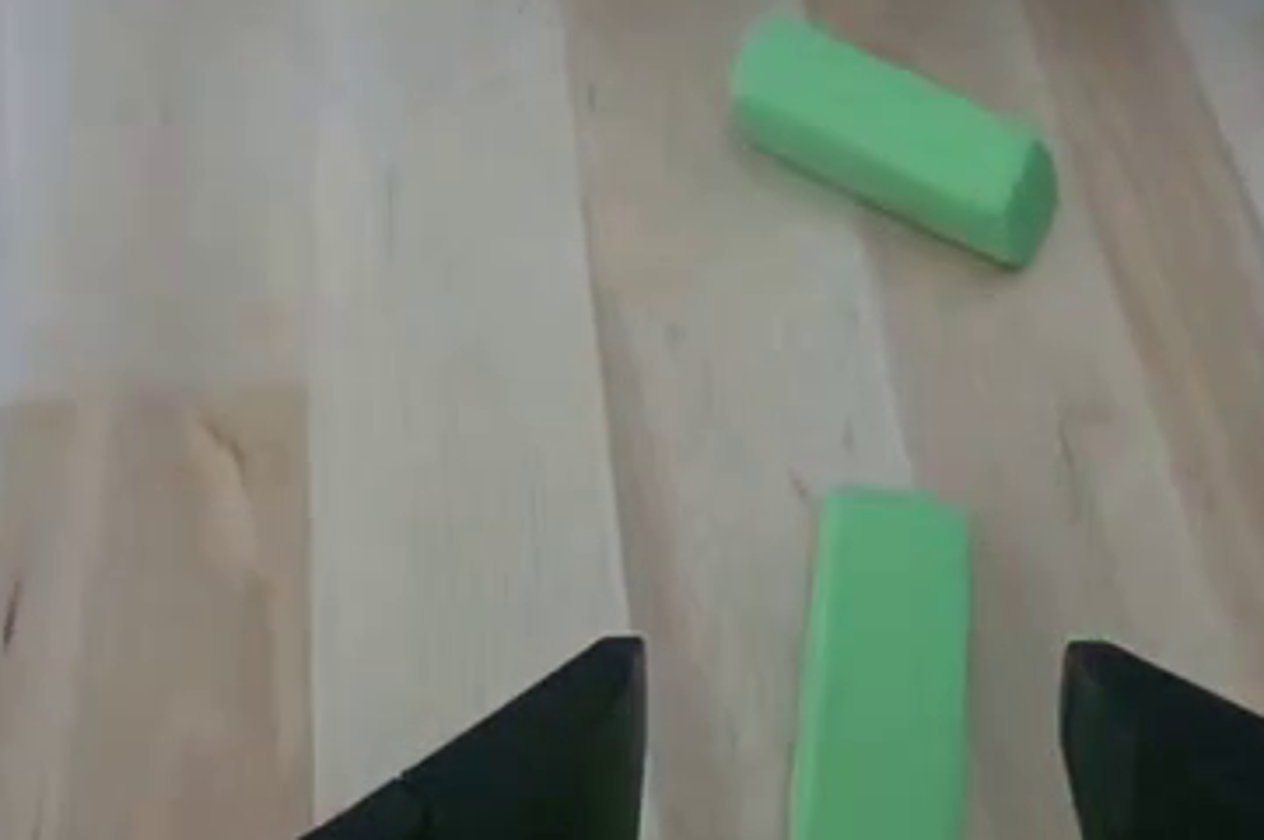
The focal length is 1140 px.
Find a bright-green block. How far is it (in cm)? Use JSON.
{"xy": [877, 775], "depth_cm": 15.6}
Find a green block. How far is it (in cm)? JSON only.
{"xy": [849, 113], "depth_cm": 19.3}
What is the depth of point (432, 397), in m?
0.173
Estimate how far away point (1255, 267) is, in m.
0.207
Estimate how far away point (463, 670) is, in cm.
15.8
